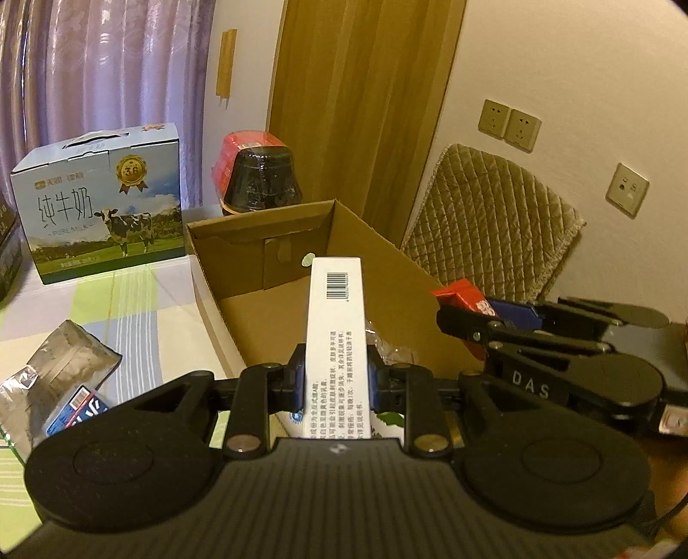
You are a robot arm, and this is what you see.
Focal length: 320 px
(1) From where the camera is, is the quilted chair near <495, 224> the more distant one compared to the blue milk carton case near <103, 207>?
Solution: yep
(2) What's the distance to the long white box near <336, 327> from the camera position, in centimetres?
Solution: Maybe 13.8 centimetres.
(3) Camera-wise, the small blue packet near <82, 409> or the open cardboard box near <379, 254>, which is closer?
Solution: The small blue packet is closer.
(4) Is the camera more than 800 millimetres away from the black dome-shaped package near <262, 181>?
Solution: nope
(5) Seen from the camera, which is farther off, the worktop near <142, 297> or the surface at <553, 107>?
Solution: Looks like the surface at <553, 107>.
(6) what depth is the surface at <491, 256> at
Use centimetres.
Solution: Close to 71.2 centimetres.
